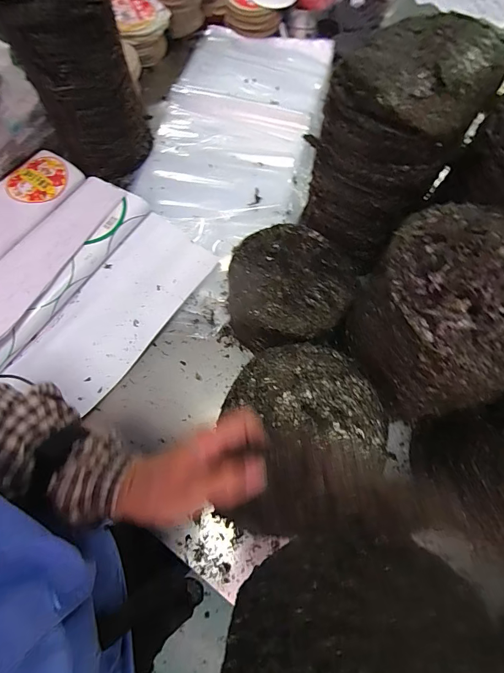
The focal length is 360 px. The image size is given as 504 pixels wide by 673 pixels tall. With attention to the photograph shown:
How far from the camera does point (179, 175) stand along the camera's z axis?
817 millimetres

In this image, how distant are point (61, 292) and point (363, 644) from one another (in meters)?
0.69

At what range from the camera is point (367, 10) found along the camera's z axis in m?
1.00

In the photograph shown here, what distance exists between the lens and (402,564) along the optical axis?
34.3cm

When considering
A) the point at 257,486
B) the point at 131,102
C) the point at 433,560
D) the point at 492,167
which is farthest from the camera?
the point at 131,102

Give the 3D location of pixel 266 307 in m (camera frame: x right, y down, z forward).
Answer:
(0.020, -0.046, 0.552)

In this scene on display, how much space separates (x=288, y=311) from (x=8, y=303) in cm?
52.6

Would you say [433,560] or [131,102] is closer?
[433,560]

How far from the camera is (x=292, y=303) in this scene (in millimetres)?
557

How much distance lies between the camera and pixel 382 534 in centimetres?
37.4

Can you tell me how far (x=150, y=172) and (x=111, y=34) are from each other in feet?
0.90

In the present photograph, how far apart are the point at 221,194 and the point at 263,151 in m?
0.15

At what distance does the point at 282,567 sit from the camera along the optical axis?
367 millimetres

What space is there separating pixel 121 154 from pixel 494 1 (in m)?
1.19

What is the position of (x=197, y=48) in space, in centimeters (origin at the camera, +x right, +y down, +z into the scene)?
(-15.1, -78.9, 93.1)

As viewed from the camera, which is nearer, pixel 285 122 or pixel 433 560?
pixel 433 560

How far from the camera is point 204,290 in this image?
28.82 inches

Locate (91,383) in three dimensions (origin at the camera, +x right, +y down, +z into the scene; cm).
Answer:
(-30.2, 8.5, 67.7)

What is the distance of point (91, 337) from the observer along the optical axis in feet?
2.29

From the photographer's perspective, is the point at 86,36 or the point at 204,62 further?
the point at 204,62

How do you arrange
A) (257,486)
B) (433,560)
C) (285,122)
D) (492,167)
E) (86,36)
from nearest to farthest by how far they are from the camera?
(257,486), (433,560), (492,167), (86,36), (285,122)

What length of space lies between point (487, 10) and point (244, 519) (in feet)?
4.85

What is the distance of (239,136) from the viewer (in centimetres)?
84.5
